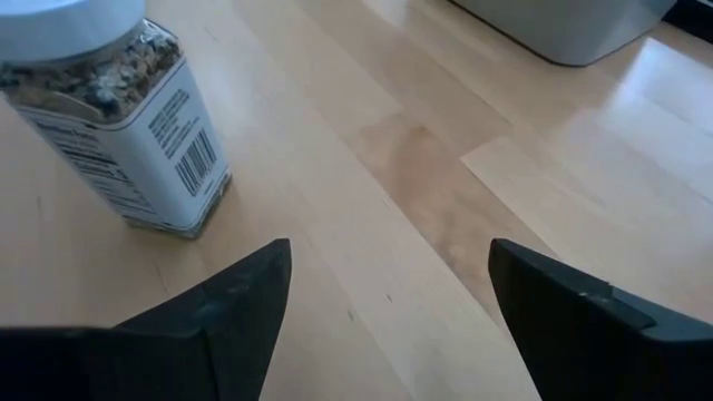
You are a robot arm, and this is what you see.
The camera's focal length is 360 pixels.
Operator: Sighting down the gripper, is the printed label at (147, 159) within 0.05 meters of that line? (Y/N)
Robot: N
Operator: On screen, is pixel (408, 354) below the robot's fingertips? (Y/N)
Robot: Y
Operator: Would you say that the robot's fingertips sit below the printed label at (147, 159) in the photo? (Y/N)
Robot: Y
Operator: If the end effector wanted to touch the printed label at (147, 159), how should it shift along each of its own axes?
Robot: left: 0.085 meters; up: 0.025 meters; forward: 0.029 meters
